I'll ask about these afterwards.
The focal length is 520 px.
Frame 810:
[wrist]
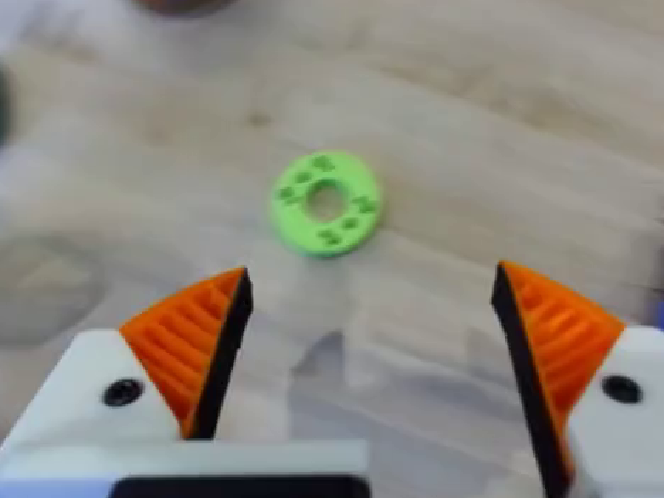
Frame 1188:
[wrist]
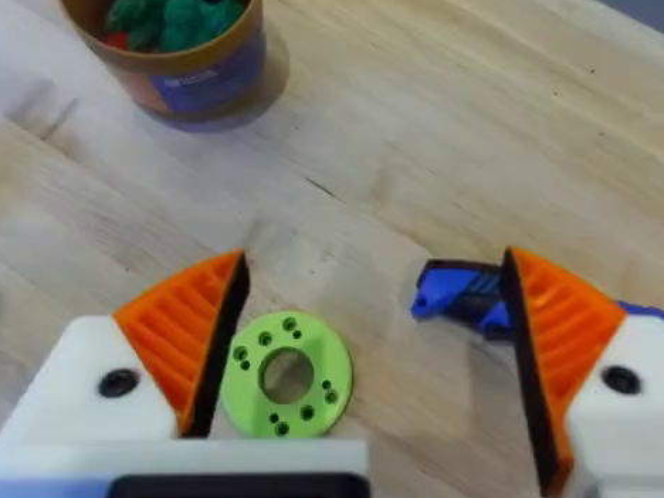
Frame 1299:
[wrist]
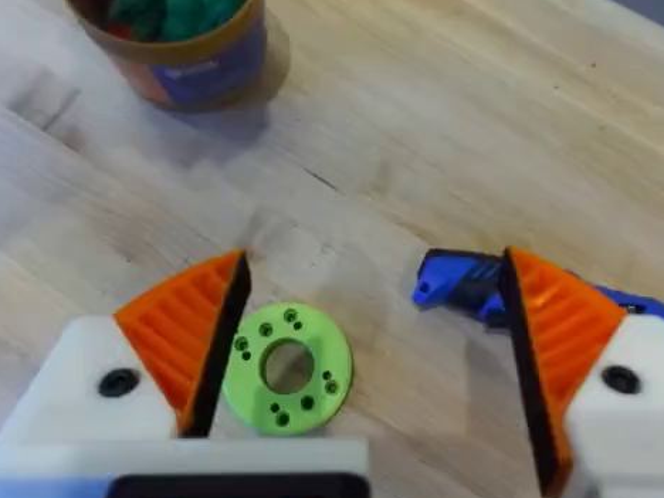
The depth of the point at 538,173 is 42.0 cm.
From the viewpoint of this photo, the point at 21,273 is 40.0 cm away.
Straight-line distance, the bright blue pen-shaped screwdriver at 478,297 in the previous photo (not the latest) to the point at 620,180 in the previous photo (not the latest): 17.9 cm.
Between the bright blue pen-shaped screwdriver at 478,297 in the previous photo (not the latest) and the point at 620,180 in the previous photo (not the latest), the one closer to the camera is the bright blue pen-shaped screwdriver at 478,297 in the previous photo (not the latest).
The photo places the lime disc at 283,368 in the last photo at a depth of 37.2 cm.
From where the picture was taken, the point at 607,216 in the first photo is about 43.6 cm away.
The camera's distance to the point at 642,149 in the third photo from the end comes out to 44.7 cm.
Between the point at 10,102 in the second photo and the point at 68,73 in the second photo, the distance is 5.3 cm.
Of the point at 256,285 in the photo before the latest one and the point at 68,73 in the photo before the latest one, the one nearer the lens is the point at 256,285 in the photo before the latest one.
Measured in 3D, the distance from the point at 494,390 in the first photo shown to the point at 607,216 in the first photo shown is 18.1 cm.
